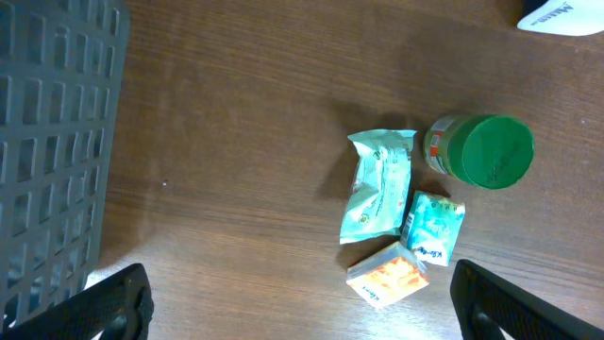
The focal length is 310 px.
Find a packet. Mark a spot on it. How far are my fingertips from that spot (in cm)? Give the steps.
Where the fingertips would meet: pixel (300, 279), depth ≈ 9.5 cm
Packet: pixel (372, 220), depth ≈ 31.7 cm
Ahead = object depth - fingertip depth = 31.7 - 9.5 = 22.2 cm
Right of the fingertips ≈ 7.2 cm
Down from the fingertips ≈ 1.8 cm
Straight-line distance = √(ahead² + right² + down²) = √(22.2² + 7.2² + 1.8²) = 23.4 cm
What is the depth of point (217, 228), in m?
0.354
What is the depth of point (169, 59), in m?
0.320
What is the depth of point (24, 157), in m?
0.195
